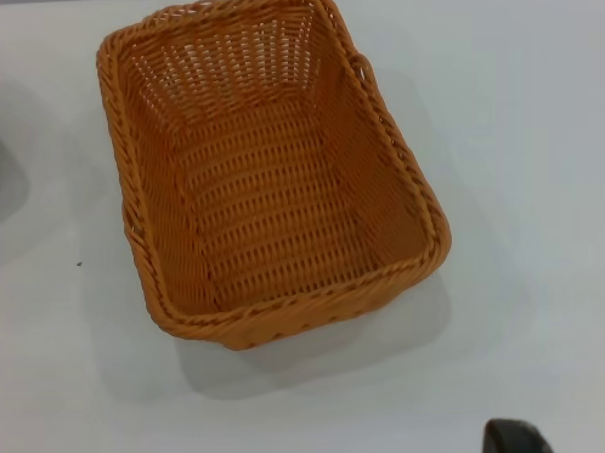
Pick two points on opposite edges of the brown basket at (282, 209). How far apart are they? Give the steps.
Real size ≈ 19.2 cm
Edge pixels: (124, 202), (393, 123)
Size in the image = sqrt((393 - 124)^2 + (202 - 123)^2) = 280 px
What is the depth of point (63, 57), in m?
0.697
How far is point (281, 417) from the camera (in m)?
0.495
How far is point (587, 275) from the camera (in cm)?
54.5
